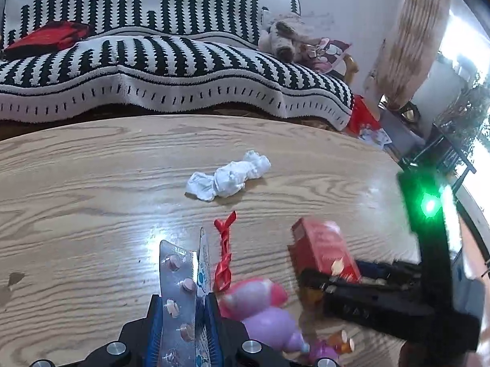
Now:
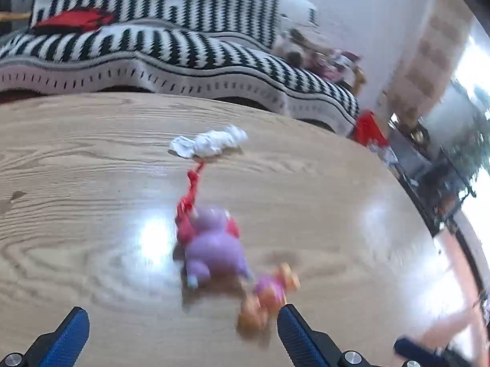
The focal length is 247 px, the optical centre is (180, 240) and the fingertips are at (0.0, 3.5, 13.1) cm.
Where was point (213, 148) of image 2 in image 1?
[238, 186]
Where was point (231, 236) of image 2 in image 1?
[278, 308]
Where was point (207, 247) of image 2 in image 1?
[259, 329]
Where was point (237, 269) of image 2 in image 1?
[293, 346]
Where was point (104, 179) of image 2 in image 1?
[116, 246]
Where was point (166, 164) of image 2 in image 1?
[186, 213]
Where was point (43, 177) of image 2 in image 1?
[41, 250]
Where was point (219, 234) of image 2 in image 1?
[266, 311]
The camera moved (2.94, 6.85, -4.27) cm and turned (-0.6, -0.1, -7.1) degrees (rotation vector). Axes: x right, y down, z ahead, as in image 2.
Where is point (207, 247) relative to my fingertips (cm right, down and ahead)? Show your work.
In image 1: (259, 329)
Lens distortion: too large to triangulate
Depth by eye ≈ 20.9 cm
Right of the camera = (x - centre x) × depth / focal length = (207 - 180) × 20.9 / 247 = 2.3 cm
Down from the camera = (y - centre y) × depth / focal length = (247 - 240) × 20.9 / 247 = 0.6 cm
From the fingertips = (right, down, depth) - fingertips = (2.3, 0.6, 20.9) - (0.0, 3.5, 13.1) = (2.3, -2.9, 7.8) cm
Between the fingers? no
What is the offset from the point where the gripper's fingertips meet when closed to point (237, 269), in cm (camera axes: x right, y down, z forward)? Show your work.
In image 1: (293, 346)
Lens distortion: too large to triangulate
Depth by eye ≈ 20.9 cm
Right of the camera ≈ 4.9 cm
Down from the camera ≈ 2.6 cm
From the fingertips = (right, down, depth) - fingertips = (4.9, 2.6, 20.9) - (0.0, 3.5, 13.1) = (4.9, -0.9, 7.8) cm
Between the fingers? no
